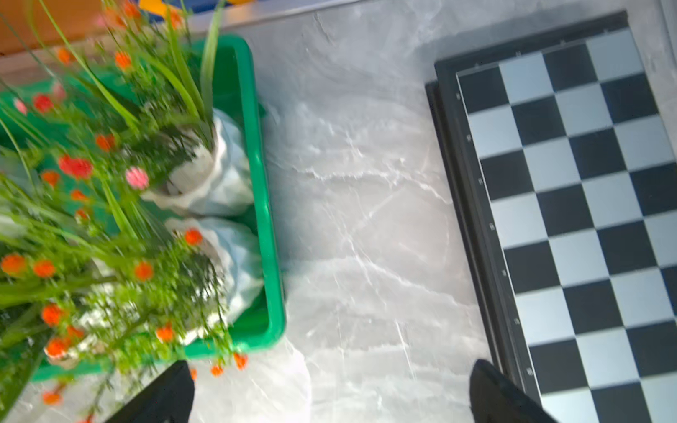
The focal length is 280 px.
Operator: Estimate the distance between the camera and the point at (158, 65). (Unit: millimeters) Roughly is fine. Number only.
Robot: 157
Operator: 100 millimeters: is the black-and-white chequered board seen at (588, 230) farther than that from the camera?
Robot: Yes
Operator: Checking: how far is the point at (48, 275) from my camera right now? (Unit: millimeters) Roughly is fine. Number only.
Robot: 143
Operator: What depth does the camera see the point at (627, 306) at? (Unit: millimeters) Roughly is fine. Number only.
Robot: 218
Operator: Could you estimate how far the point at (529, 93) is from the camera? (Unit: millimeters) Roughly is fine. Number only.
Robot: 241
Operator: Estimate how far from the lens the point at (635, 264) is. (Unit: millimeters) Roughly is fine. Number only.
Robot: 221
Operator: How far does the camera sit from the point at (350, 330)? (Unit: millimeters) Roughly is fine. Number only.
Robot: 269
